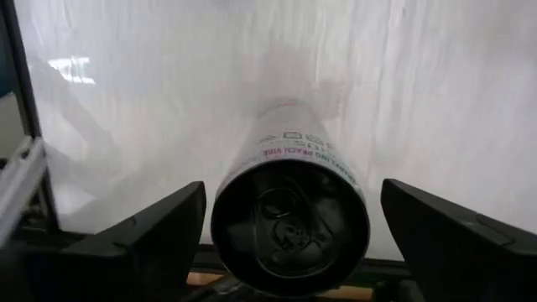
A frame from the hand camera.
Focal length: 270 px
Are the gripper fingertips closer than 700 mm to the dark frame rail at (18, 80)? (yes/no) -> Yes
Are the gripper fingertips closer than 30 mm to the upright red-marked can at (289, 209)? (yes/no) -> Yes
